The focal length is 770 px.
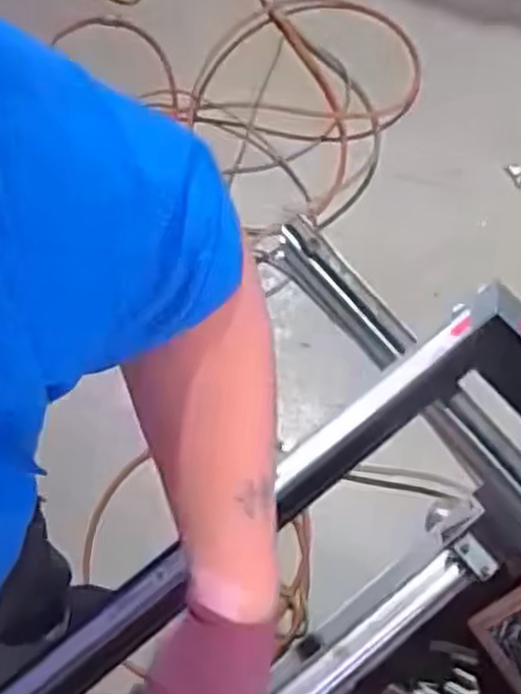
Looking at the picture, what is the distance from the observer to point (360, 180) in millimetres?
2009

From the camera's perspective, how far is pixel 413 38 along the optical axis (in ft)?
7.556

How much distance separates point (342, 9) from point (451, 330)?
1799mm

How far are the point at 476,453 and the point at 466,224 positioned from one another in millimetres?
1270

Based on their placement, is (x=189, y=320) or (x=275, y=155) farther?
(x=275, y=155)

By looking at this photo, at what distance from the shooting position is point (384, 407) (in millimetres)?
731

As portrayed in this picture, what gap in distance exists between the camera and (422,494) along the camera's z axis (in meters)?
1.690

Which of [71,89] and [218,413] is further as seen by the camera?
[218,413]

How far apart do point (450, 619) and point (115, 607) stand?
0.554 m

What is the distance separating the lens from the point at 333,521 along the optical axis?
5.676 feet

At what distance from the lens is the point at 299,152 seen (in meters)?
2.056

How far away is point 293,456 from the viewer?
686 millimetres

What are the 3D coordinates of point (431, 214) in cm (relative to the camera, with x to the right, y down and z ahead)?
(41.6, -31.3, 198.0)

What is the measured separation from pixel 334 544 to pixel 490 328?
1033mm

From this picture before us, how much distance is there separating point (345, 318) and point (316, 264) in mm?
67

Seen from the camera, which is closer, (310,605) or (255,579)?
(255,579)

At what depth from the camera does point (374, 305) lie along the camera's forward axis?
84.1 centimetres

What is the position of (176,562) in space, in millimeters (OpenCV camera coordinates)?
(-72, 184, 636)

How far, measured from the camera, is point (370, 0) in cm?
234.6

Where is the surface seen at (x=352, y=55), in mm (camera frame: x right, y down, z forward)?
(244, -763, 2225)

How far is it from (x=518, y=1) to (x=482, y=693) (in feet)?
6.664

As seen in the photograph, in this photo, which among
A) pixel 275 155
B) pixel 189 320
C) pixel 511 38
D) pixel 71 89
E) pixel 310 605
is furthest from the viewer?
pixel 511 38

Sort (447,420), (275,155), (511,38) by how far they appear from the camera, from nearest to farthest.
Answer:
(447,420) < (275,155) < (511,38)
